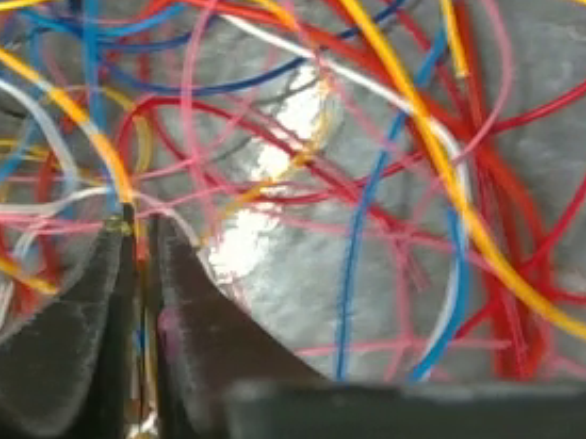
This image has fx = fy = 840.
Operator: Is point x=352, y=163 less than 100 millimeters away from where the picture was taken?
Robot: no
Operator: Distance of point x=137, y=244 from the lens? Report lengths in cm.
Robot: 12.9 centimeters
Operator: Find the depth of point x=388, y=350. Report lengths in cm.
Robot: 21.8 centimeters
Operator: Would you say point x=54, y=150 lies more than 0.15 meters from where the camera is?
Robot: yes
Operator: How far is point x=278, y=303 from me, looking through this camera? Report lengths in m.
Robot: 0.226 meters
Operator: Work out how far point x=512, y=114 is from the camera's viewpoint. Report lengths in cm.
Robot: 20.8 centimeters
